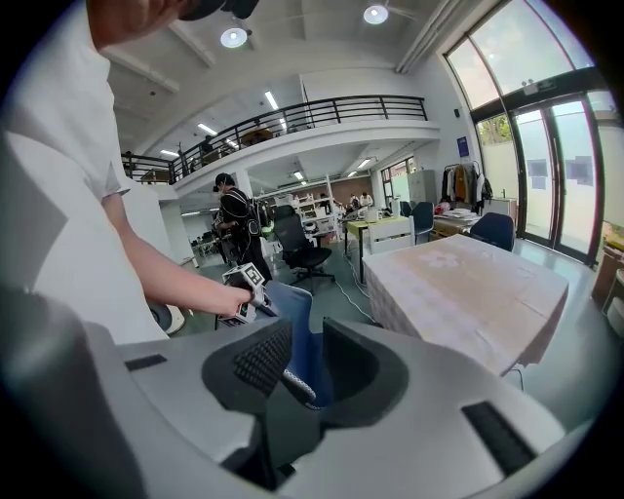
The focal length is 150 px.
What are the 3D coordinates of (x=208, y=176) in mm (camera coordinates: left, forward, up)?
(2757, 3262, 1876)

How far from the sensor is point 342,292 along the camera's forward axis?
1705 millimetres

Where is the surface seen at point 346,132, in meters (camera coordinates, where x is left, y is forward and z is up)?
(-0.810, 2.821, 2.624)

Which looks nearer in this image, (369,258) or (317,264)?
(369,258)

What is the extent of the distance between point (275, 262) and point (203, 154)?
3939mm

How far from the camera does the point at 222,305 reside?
0.943 feet

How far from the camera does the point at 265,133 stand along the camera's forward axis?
132.42 inches

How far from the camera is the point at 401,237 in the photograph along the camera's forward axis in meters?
0.99

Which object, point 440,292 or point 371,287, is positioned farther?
point 371,287

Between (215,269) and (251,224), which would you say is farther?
(215,269)

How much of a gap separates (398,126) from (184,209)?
788.2cm

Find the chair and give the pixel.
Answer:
[292,312]

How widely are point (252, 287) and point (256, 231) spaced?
138.9 cm

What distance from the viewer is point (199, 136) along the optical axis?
15.409 ft

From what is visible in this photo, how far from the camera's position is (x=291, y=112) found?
9.719 feet

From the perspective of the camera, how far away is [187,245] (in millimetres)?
4868

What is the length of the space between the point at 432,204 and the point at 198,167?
236.98 inches

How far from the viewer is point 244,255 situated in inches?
66.56
